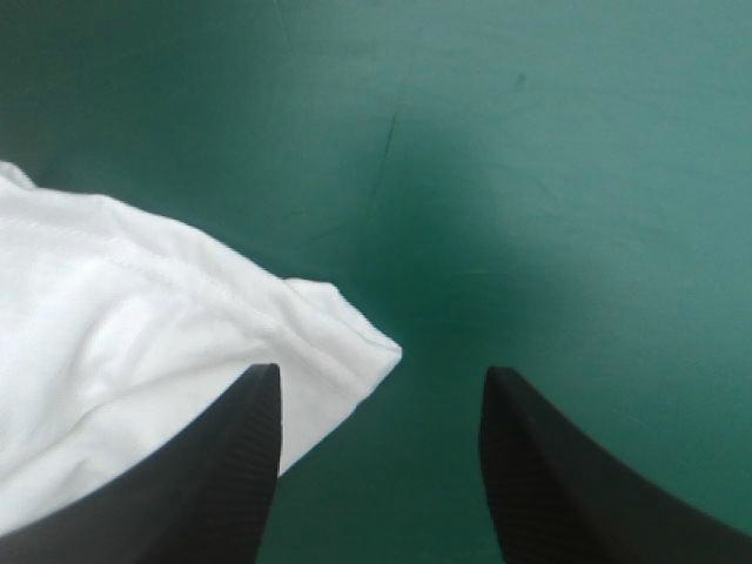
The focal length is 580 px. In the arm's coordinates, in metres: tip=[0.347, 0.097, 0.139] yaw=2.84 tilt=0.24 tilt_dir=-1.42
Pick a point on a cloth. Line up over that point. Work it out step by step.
Cloth: pixel (134, 316)
Where the gripper would land: (397, 337)
Gap right in the image ≈ -0.078 m
Gap up in the image ≈ 0.004 m
Image right, in the arm's axes = (cos(yaw), sin(yaw)) = (cos(2.84), sin(2.84)) = (-0.955, 0.297)
Image up, in the arm's axes = (-sin(yaw), cos(yaw)) = (-0.297, -0.955)
Move = gap right × image right + gap up × image up = -0.078 × (-0.955, 0.297) + 0.004 × (-0.297, -0.955) = (0.073, -0.027) m
Goal = tip + move = (0.347, 0.097) + (0.073, -0.027) = (0.420, 0.070) m
Distance to move = √(0.073² + (-0.027)²) = 0.078 m
Lined up already (within 0.02 m)? 0.078 ≥ 0.02, so no
